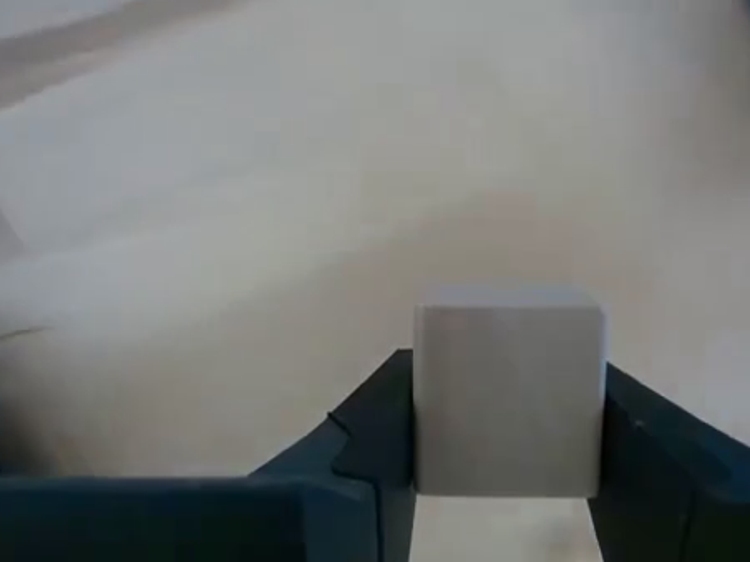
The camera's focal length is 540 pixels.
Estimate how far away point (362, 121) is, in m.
0.200
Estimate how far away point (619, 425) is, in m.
0.078
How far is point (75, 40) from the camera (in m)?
0.182
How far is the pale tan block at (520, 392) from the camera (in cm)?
8.3
